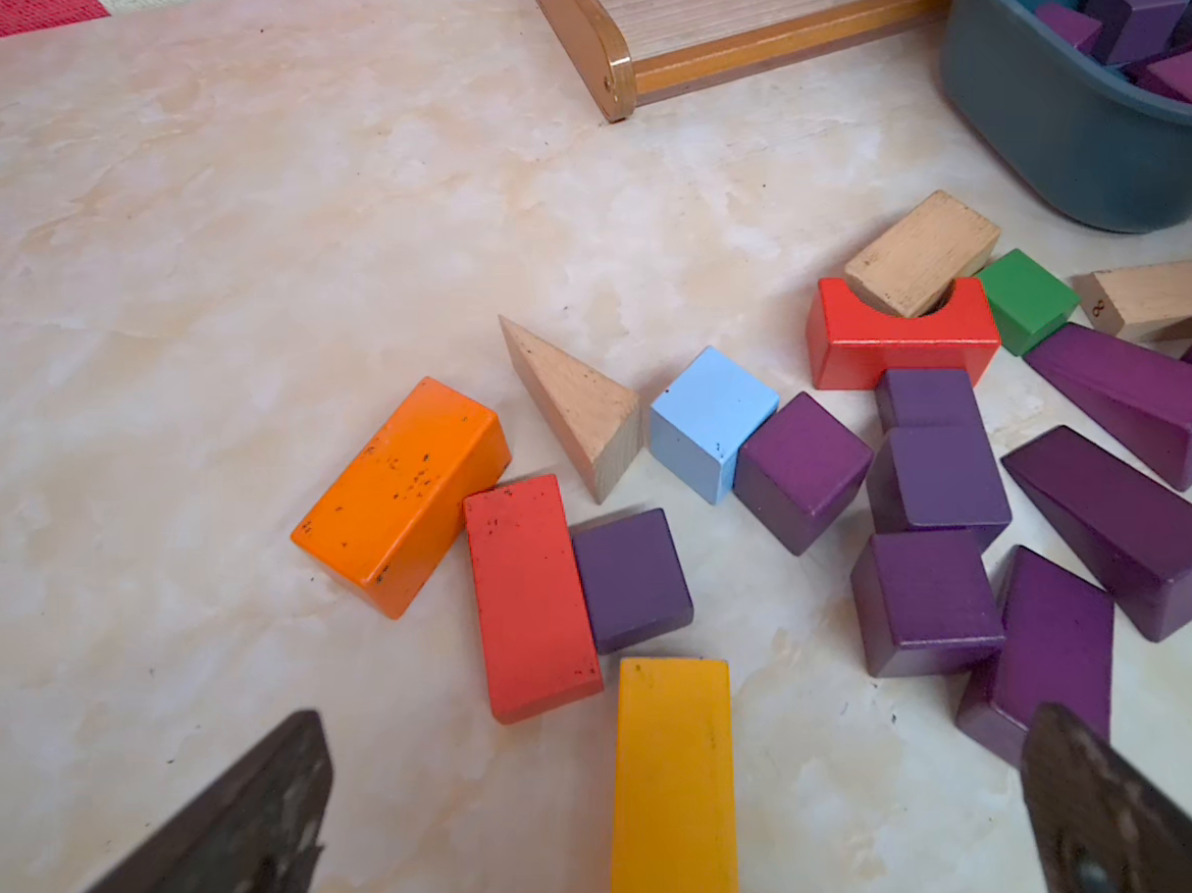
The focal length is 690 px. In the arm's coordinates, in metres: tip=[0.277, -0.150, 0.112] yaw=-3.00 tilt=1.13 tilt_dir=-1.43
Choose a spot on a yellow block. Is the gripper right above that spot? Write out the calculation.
Yellow block: pixel (671, 808)
Spot straight below the gripper: (669, 810)
Error right in the image ≈ 0.001 m
Error up in the image ≈ 0.000 m
Image right, in the arm's axes = (cos(yaw), sin(yaw)) = (cos(-3.00), sin(-3.00)) = (-0.990, -0.141)
Image up, in the arm's axes = (-sin(yaw), cos(yaw)) = (0.141, -0.990)
Move = error right × image right + error up × image up = 0.001 × (-0.990, -0.141) + 0.000 × (0.141, -0.990) = (-0.001, 0.000) m
Target = tip + move = (0.277, -0.150) + (-0.001, 0.000) = (0.276, -0.150) m
Length of the move = √((-0.001)² + 0.000²) = 0.001 m
Lined up (within 0.02 m)? 0.001 < 0.02, so yes
